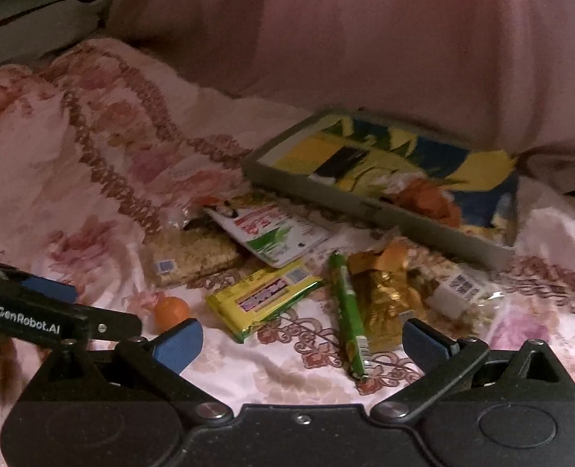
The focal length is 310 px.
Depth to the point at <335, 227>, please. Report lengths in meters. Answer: 0.357 m.
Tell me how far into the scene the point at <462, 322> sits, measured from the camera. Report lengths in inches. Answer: 9.5 in.
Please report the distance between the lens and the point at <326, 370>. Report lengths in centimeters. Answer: 22.9 cm.
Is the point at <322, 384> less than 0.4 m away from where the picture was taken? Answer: Yes.
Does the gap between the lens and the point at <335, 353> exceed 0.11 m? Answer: Yes.
